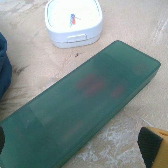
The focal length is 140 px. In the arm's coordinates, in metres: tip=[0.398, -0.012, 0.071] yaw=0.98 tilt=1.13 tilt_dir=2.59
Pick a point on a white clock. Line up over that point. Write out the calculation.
White clock: at (74, 21)
Spot straight below the gripper: (74, 144)
Gap right in the picture ≈ 0.002 m
Gap up in the picture ≈ 0.181 m
Picture right, in the arm's axes = (cos(yaw), sin(yaw)) = (cos(0.98), sin(0.98)) = (0.557, 0.830)
Picture up, in the arm's axes = (-sin(yaw), cos(yaw)) = (-0.830, 0.557)
Move = gap right × picture right + gap up × picture up = 0.002 × (0.557, 0.830) + 0.181 × (-0.830, 0.557) = (-0.149, 0.102) m
Goal = tip + move = (0.398, -0.012) + (-0.149, 0.102) = (0.249, 0.090) m
Length of the move = √((-0.149)² + 0.102²) = 0.181 m
Lined up before moving (within 0.02 m)? 0.181 ≥ 0.02, so no
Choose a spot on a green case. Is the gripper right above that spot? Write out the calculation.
Green case: at (81, 109)
Spot straight below the gripper: (74, 144)
Gap right in the picture ≈ 0.007 m
Gap up in the picture ≈ 0.034 m
Picture right, in the arm's axes = (cos(yaw), sin(yaw)) = (cos(0.98), sin(0.98)) = (0.557, 0.830)
Picture up, in the arm's axes = (-sin(yaw), cos(yaw)) = (-0.830, 0.557)
Move = gap right × picture right + gap up × picture up = 0.007 × (0.557, 0.830) + 0.034 × (-0.830, 0.557) = (-0.024, 0.025) m
Goal = tip + move = (0.398, -0.012) + (-0.024, 0.025) = (0.374, 0.013) m
Length of the move = √((-0.024)² + 0.025²) = 0.035 m
Lined up (within 0.02 m)? 0.035 ≥ 0.02, so no
